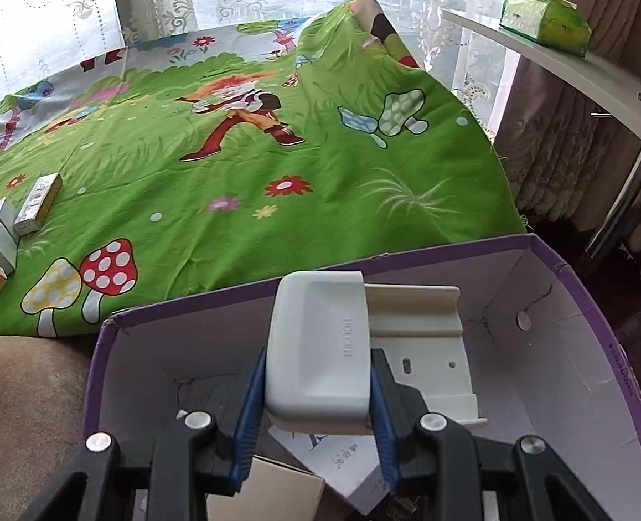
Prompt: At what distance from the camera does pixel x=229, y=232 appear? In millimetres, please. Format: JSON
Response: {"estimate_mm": 229}

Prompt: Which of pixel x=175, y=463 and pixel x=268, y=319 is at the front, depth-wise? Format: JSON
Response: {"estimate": "pixel x=175, y=463"}

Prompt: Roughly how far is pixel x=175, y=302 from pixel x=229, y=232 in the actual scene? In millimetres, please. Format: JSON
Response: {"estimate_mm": 66}

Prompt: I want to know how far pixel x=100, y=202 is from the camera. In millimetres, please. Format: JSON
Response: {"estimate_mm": 264}

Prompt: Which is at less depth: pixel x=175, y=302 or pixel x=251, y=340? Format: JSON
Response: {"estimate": "pixel x=175, y=302"}

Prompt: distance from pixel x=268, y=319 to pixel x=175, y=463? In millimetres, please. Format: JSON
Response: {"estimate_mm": 151}

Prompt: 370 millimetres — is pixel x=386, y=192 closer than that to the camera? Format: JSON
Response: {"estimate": true}

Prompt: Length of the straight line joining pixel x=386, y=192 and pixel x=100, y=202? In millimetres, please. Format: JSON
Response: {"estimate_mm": 251}

